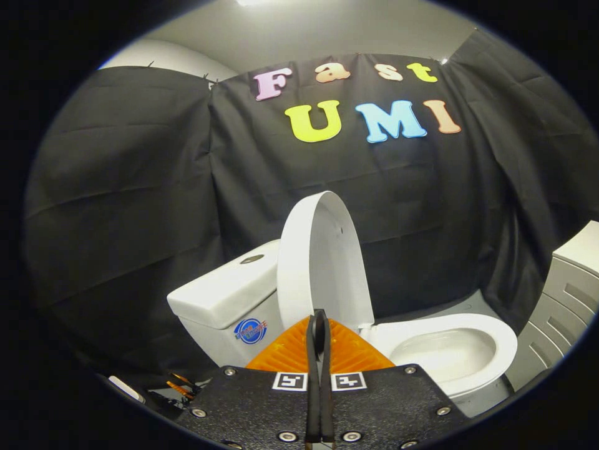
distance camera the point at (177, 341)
70.1 cm.
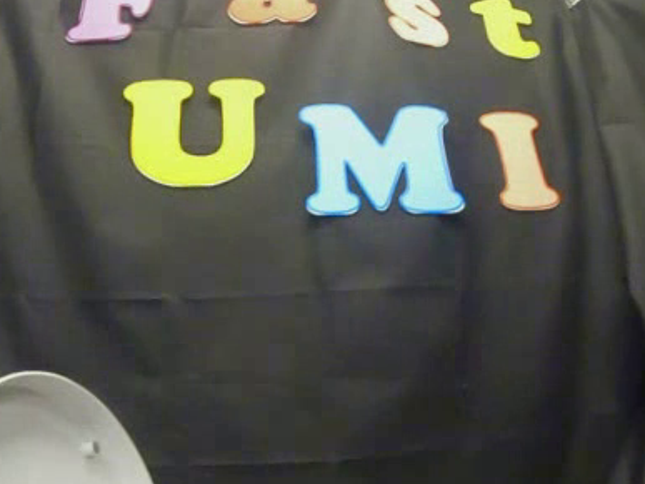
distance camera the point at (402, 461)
109.1 cm.
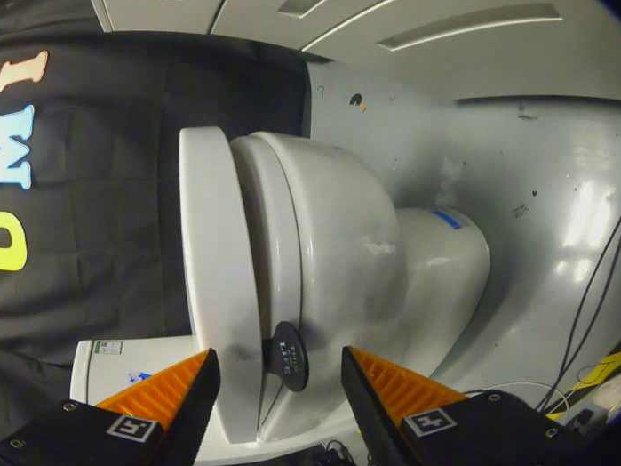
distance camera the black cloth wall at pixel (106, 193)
87.4 cm.
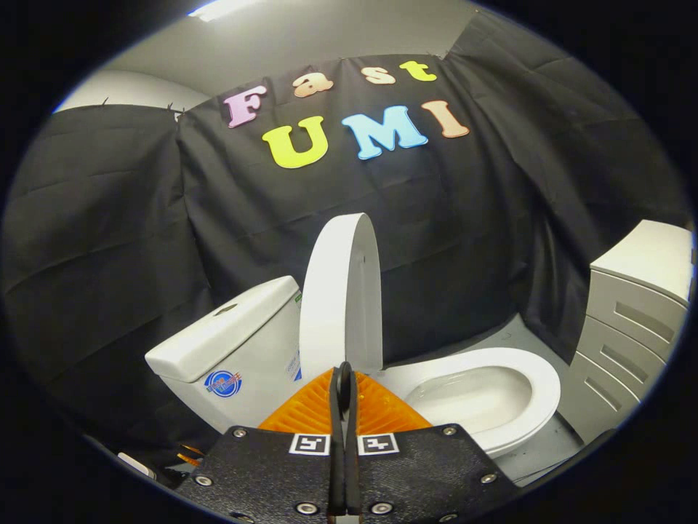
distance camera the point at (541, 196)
82.6 cm.
